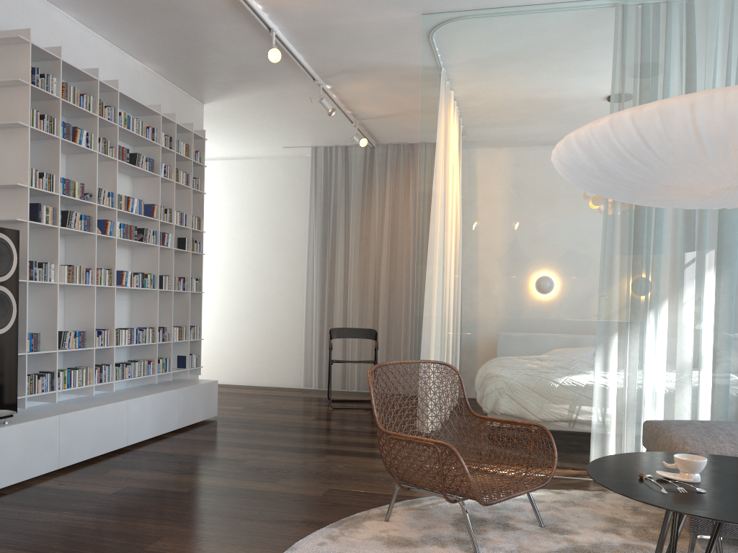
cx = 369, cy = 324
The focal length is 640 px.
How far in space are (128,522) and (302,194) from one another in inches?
211

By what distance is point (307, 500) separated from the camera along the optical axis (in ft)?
10.5

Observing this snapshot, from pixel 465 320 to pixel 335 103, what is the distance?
108 inches

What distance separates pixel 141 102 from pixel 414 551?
3970mm

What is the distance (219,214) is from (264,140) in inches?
50.2

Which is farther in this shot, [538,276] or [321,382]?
[321,382]

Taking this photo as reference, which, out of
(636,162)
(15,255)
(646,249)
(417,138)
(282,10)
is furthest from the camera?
(417,138)

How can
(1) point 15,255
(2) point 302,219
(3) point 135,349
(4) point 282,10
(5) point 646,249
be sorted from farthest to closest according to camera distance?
(2) point 302,219
(3) point 135,349
(4) point 282,10
(5) point 646,249
(1) point 15,255

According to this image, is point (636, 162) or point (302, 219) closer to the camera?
point (636, 162)

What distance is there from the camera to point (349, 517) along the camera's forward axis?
2926 mm

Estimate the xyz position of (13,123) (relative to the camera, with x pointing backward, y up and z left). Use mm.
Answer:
(-3407, 1075, 1901)

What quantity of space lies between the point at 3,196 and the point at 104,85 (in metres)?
1.07

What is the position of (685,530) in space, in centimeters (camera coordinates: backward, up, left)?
(-287, -93, -142)

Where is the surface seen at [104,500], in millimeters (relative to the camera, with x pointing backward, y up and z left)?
(-3115, -860, 1291)

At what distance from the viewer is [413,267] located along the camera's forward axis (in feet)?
22.9

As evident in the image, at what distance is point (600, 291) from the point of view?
3.70 metres

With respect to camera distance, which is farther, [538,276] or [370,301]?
[370,301]

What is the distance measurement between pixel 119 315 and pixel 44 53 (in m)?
1.81

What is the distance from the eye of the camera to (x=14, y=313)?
129 inches

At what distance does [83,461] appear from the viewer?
12.7ft

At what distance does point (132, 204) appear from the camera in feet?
14.5

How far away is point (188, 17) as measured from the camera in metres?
4.04

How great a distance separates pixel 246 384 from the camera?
25.5 feet
